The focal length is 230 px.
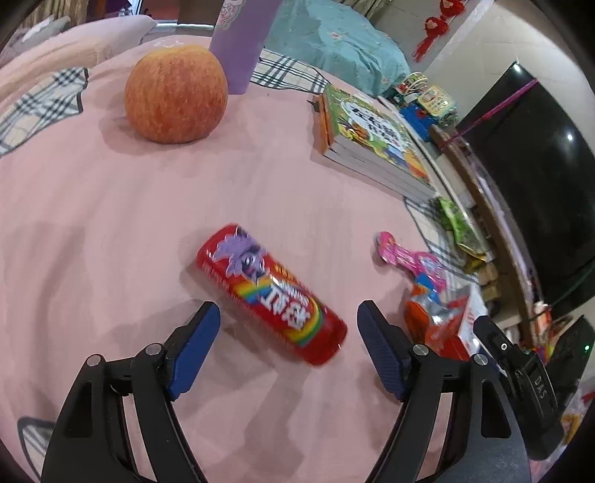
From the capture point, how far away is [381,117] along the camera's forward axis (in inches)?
11.99

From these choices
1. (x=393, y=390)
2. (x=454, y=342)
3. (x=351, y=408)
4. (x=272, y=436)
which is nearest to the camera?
(x=393, y=390)

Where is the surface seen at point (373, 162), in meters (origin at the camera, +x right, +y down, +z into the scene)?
(0.095, -0.089, 0.226)

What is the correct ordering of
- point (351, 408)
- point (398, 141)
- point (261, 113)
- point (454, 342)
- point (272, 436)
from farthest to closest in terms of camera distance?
point (398, 141) > point (261, 113) > point (454, 342) > point (351, 408) > point (272, 436)

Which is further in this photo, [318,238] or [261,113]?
[261,113]

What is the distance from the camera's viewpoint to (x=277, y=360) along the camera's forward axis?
0.118 meters

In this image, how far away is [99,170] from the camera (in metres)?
0.120

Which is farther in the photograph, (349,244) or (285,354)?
(349,244)

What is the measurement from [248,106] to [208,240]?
0.189 meters

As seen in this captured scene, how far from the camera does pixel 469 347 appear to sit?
14.7cm

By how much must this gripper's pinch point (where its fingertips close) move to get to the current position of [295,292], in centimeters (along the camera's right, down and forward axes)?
(0.5, -1.0, -1.5)

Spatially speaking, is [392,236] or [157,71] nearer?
[157,71]

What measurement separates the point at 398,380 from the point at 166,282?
0.120 meters

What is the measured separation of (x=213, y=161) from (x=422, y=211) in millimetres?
252

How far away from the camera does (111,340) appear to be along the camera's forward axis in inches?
3.38

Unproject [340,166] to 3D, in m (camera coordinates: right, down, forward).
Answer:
(0.057, -0.083, 0.229)

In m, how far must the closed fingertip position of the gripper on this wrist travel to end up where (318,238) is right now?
0.061

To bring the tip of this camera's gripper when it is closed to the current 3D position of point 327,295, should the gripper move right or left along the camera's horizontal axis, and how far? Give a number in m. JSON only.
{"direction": "right", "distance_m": 0.028}

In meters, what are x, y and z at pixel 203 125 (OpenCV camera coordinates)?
(-0.066, -0.096, 0.160)

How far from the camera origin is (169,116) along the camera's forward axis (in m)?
0.134

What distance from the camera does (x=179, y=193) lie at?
0.466 ft

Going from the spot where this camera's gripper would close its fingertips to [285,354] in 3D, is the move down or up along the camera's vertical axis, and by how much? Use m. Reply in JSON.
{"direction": "down", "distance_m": 0.029}

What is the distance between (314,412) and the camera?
0.110 meters

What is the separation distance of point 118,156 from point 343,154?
0.209 metres

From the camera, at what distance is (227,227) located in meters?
0.117

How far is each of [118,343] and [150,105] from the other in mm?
157

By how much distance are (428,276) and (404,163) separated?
14.7 centimetres
